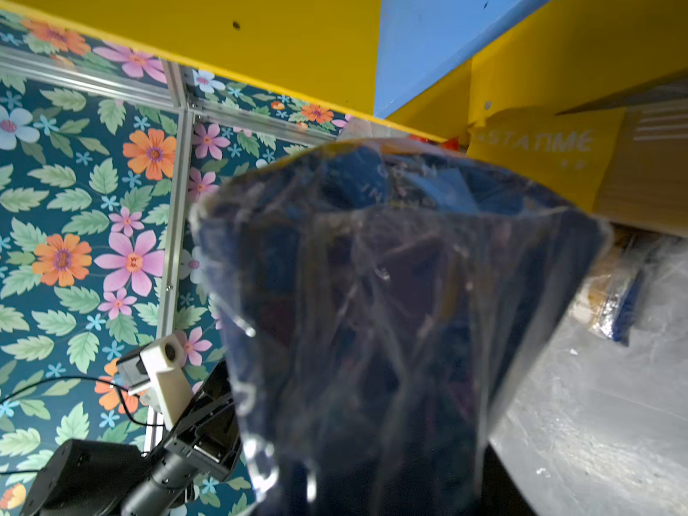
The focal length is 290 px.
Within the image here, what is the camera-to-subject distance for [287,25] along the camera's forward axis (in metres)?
0.26

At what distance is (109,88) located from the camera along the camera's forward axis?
773mm

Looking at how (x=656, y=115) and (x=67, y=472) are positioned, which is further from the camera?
(x=67, y=472)

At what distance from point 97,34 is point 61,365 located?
776mm

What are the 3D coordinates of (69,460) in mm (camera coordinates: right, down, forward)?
(-246, 173, 315)

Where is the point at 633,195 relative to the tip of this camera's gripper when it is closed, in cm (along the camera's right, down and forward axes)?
(18.5, -8.8, 7.5)

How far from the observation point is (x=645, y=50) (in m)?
0.18

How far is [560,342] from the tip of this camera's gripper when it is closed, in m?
0.23

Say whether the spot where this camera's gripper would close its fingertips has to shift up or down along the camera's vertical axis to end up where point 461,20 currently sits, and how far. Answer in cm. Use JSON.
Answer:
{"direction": "up", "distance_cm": 19.0}

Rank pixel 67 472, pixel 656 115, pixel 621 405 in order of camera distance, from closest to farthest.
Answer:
1. pixel 656 115
2. pixel 621 405
3. pixel 67 472

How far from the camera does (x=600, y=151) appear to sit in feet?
0.62

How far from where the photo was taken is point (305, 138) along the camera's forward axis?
918 millimetres

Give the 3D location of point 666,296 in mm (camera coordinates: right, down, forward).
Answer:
(227, 26, 171)

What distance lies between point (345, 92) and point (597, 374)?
322 mm

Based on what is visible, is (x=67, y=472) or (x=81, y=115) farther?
(x=81, y=115)

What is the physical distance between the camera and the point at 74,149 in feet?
2.51

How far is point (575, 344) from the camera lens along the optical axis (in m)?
0.23

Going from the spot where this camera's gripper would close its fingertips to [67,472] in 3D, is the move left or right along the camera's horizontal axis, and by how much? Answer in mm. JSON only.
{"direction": "left", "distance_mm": 258}

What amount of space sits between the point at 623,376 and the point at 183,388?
1.389 feet

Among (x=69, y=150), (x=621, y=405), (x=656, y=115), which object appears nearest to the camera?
(x=656, y=115)

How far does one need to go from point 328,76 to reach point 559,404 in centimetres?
35.3

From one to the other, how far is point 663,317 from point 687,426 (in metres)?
0.07

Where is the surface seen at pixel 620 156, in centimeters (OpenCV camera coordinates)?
(19.8, -6.9, 17.7)

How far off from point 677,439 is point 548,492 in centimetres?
12.4

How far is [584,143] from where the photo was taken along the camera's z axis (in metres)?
0.20

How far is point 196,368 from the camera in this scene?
2.687ft

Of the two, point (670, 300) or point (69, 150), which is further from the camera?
point (69, 150)
